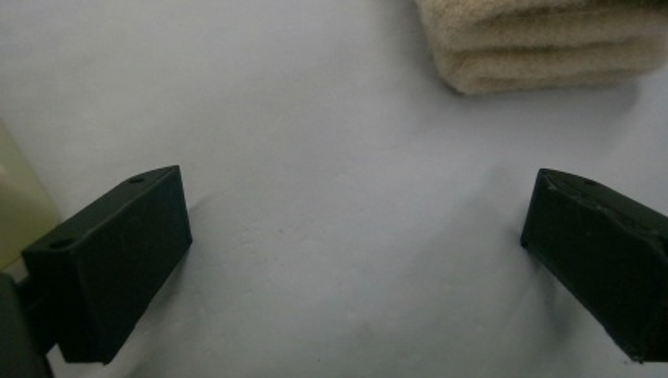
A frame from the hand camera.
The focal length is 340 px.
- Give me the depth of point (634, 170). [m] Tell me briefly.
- The depth of point (634, 170) is 0.108 m.
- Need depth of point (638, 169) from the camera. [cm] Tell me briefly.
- Point (638, 169) sits 10.9 cm from the camera.
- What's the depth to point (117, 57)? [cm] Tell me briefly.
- In this image, the depth of point (117, 57) is roughly 12.1 cm.
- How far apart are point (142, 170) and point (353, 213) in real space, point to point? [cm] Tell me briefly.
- The straight-line distance between point (142, 170) and point (353, 213) is 6.6 cm.
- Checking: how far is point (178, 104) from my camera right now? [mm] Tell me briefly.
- The distance from the camera to point (178, 104) is 114 mm.
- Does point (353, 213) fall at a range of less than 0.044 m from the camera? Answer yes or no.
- no
